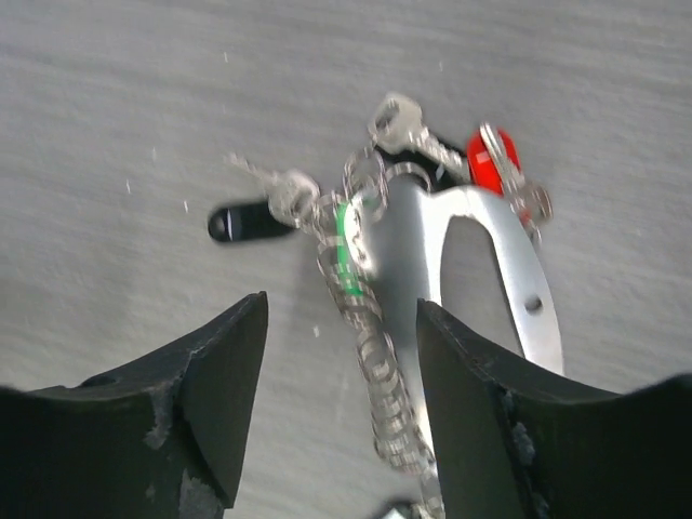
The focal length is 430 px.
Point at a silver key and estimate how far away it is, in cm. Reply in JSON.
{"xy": [397, 129], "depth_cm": 20.5}
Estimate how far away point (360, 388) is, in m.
0.218
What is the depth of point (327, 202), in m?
0.213
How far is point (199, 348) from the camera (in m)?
0.096
